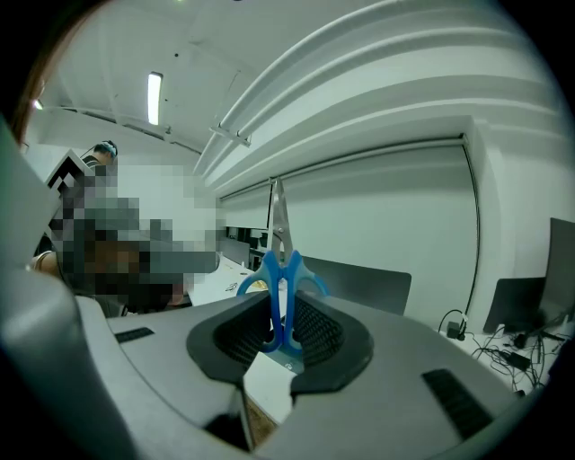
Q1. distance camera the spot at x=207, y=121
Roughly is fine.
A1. 211 centimetres

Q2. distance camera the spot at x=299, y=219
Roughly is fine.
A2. 126 centimetres

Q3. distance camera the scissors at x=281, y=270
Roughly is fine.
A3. 11 centimetres

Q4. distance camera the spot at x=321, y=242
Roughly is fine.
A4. 108 centimetres

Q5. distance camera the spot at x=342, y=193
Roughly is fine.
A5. 99 centimetres

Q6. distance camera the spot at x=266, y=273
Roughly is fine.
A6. 11 centimetres

